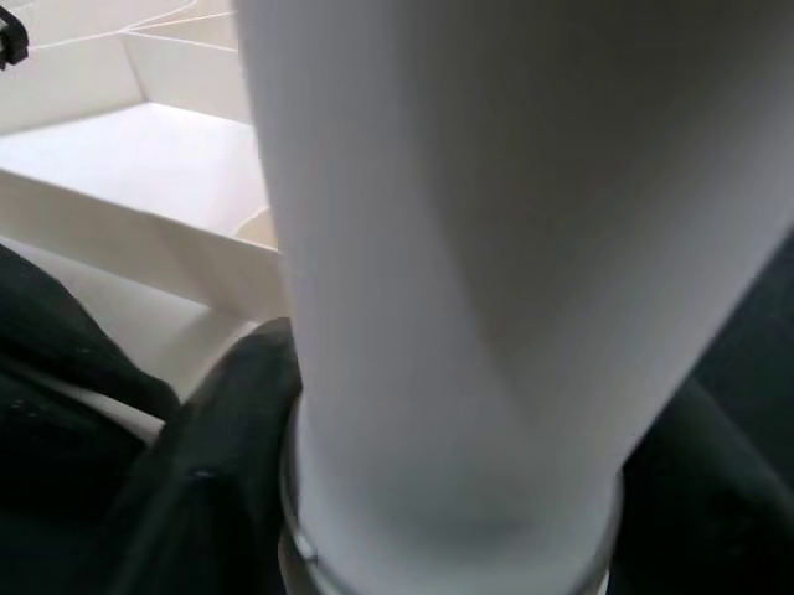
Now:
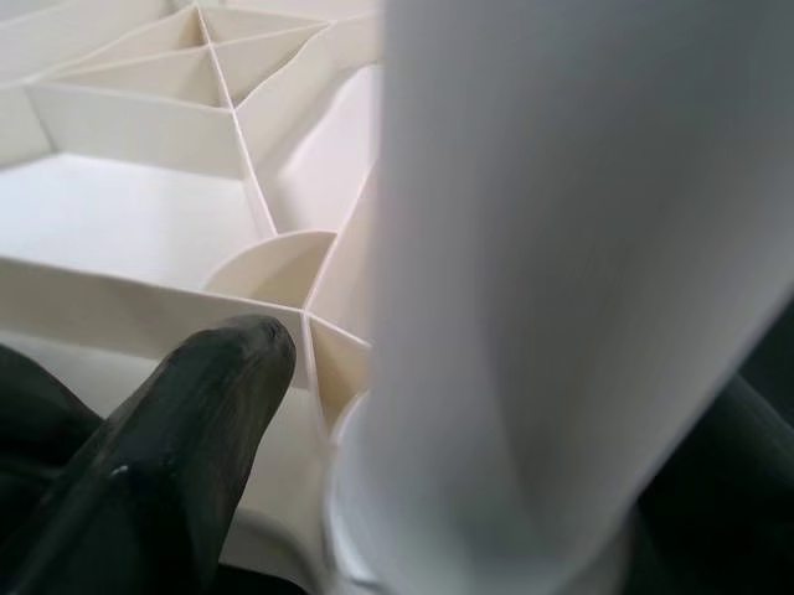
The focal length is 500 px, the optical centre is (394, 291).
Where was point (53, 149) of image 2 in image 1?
[144, 98]
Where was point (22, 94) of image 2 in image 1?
[120, 45]
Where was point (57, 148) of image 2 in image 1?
[147, 97]
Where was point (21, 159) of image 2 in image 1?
[114, 105]
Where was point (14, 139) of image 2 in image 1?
[109, 87]
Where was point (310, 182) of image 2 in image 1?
hidden
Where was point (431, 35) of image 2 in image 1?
out of view
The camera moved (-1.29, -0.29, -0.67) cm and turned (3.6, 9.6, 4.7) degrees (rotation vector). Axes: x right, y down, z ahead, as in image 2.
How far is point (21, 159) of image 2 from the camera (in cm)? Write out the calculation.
Match in image 1: (114, 105)
Lens distortion: small
Without the rotation = (114, 105) rotated by (-3.6, -9.6, -4.7) degrees = (-16, 149)
Disparity in x = -16 − 21 = -37 px
Pixels from centre = -16 − 394 = -410 px
Depth = (focal length × move right − pixels from centre × move ahead) ÷ disparity = (500 × (-1.29) − (-410) × (-0.67)) ÷ (-37) = (-645 − 274.7) ÷ (-37) = -919.7 ÷ (-37) = 24.9 cm
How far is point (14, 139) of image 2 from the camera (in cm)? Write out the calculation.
Match in image 1: (109, 87)
Lens distortion: small
Without the rotation = (109, 87) rotated by (-3.6, -9.6, -4.7) degrees = (-23, 130)
Disparity in x = -23 − 14 = -37 px
Pixels from centre = -23 − 394 = -417 px
Depth = (focal length × move right − pixels from centre × move ahead) ÷ disparity = (500 × (-1.29) − (-417) × (-0.67)) ÷ (-37) = (-645 − 279.39) ÷ (-37) = -924.39 ÷ (-37) = 25.0 cm
